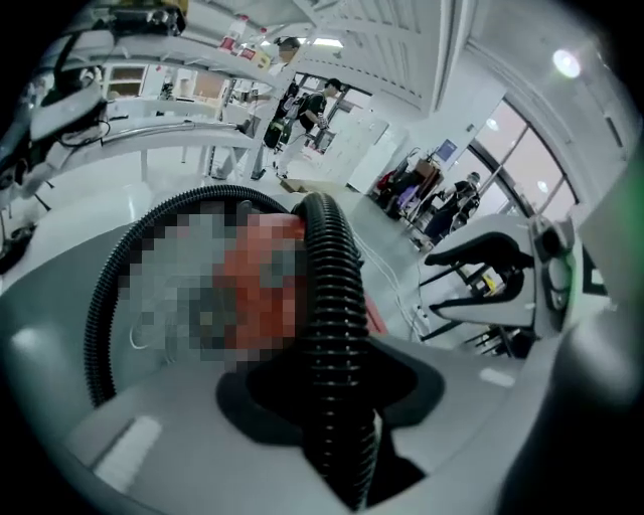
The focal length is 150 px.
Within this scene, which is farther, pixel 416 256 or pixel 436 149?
pixel 436 149

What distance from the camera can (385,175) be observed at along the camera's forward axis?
296.6cm

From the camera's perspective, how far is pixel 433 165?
244.2 centimetres

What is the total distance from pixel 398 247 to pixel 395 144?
239.2 cm

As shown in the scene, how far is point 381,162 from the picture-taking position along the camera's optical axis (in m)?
2.800

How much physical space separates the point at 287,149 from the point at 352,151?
1.764m

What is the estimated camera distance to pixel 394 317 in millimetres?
891

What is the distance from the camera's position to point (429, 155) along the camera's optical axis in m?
2.382

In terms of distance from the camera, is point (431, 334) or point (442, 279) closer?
point (431, 334)

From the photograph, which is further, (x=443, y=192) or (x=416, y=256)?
(x=443, y=192)

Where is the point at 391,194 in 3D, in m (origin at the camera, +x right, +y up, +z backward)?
(1.396, 1.352, -2.981)

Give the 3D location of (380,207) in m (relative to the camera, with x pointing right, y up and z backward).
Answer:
(1.189, 1.098, -3.156)

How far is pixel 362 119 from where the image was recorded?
2.602m

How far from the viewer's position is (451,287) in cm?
210.0

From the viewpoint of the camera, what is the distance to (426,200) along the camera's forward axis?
2.781 m

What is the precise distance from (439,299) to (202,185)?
254.0 centimetres

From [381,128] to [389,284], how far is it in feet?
10.978

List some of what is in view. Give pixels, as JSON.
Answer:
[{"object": "hose", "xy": [327, 293]}]
